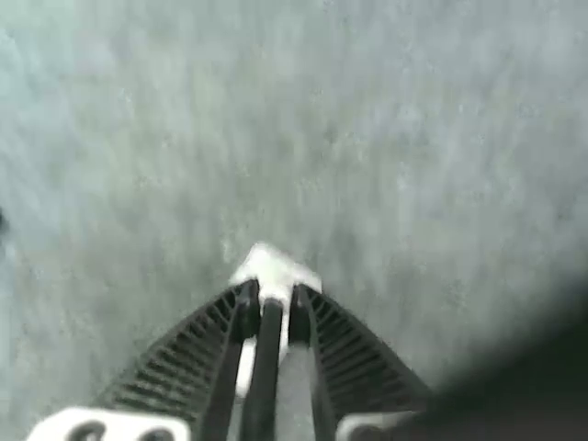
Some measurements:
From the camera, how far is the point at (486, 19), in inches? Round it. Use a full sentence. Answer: Measured from the camera, the point at (486, 19) is 7 inches away.
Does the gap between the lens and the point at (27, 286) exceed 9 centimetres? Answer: yes
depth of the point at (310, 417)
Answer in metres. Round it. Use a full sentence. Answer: The estimated depth of the point at (310, 417) from the camera is 0.16 metres.
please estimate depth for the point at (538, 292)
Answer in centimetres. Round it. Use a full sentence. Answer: The camera is separated from the point at (538, 292) by 16 centimetres.
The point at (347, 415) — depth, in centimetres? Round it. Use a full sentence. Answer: Along the camera's viewing axis, the point at (347, 415) is 8 centimetres out.
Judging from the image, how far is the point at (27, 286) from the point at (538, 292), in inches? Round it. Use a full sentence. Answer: Measured in 3D, the distance from the point at (27, 286) to the point at (538, 292) is 8 inches.
